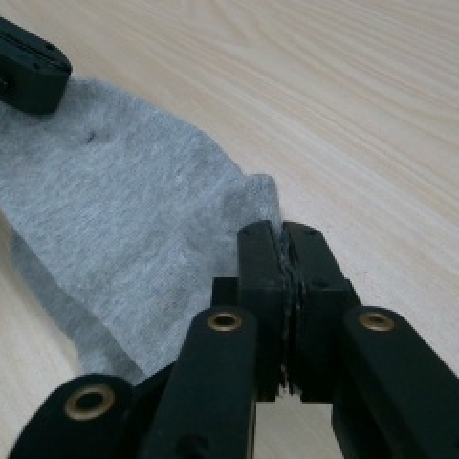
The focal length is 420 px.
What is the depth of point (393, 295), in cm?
17.5
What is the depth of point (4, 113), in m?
0.178
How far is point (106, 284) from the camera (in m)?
0.137
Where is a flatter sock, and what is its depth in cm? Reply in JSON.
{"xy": [127, 197], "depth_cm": 16.4}
